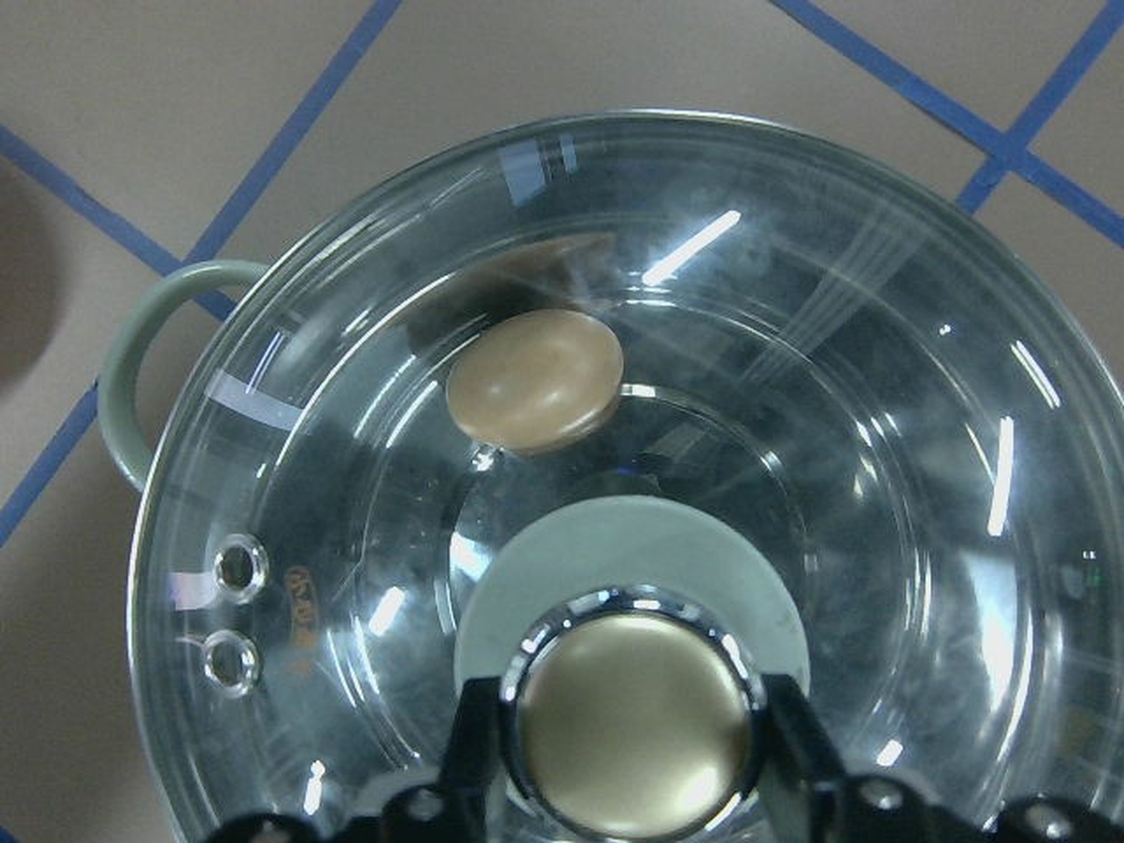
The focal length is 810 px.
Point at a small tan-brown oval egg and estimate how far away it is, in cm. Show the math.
Location: (533, 380)
Edges: (451, 418), (621, 346)
Apparent size = √((621 − 451)² + (418 − 346)²) = 185 px
True size ≈ 5.9 cm
Distance = focal length × true size ÷ apparent size = 810 × 5.9 ÷ 185 = 25.8 cm
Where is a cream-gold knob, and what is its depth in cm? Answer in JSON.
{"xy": [627, 724], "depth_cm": 13.0}
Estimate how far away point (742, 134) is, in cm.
18.6
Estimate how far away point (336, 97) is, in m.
0.338
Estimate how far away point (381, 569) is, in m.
0.271
